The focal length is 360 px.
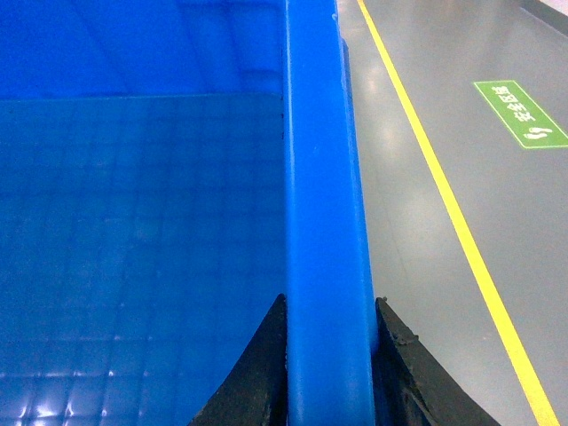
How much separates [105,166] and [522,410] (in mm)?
1275

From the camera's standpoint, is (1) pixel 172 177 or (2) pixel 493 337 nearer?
(1) pixel 172 177

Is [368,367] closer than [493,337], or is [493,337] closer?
[368,367]

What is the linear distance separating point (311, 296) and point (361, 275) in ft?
0.038

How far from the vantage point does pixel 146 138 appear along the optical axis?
10.27 inches

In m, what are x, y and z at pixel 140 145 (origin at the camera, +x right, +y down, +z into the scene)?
(-0.110, -0.055, 0.260)

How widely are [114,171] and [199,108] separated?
7.9 centimetres

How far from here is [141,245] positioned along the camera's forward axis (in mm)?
243

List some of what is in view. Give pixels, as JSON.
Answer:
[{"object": "green floor sign", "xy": [519, 113]}]

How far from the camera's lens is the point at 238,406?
0.199ft

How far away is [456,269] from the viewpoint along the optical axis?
1.187 meters

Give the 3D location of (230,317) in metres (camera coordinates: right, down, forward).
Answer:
(-0.038, 0.062, 0.223)

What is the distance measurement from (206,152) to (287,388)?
21.1 centimetres

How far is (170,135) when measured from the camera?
26.2 cm

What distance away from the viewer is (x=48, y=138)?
0.888 feet

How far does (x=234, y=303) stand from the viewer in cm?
22.7

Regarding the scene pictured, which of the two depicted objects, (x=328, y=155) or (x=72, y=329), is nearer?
(x=328, y=155)

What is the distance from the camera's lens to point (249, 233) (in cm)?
24.2
